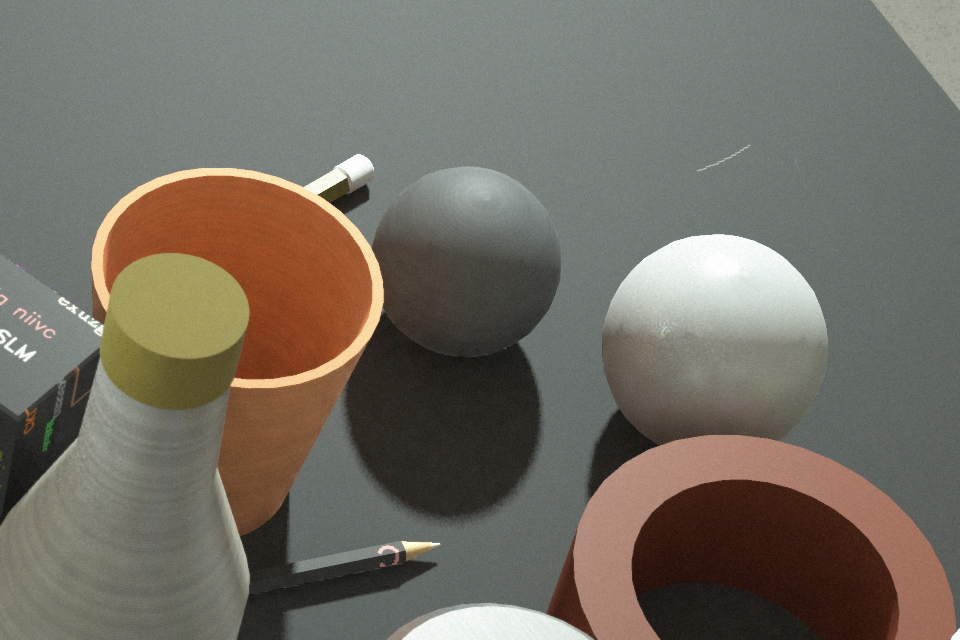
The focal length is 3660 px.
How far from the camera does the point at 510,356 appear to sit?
43.53 inches

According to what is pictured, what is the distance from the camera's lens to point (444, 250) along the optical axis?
1.061 meters

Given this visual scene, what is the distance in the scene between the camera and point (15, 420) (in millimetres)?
839

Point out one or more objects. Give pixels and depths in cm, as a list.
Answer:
- ball (714, 342): 104.6 cm

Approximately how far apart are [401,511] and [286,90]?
170 mm

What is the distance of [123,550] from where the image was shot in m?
0.812

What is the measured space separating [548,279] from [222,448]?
5.16 inches

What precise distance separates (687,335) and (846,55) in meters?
0.213

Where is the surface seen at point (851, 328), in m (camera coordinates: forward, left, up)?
(1.143, -0.116, -0.003)

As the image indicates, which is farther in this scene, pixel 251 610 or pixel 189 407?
pixel 251 610

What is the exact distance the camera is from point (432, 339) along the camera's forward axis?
42.33 inches

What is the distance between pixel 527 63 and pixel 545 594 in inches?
8.58

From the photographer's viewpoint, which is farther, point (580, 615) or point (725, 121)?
point (725, 121)

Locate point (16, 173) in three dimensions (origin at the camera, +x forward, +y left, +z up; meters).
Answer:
(1.113, 0.141, 0.045)

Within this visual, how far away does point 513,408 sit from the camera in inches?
42.99

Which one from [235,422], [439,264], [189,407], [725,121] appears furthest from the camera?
[725,121]

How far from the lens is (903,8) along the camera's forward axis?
2.531 m

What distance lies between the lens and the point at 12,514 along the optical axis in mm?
843
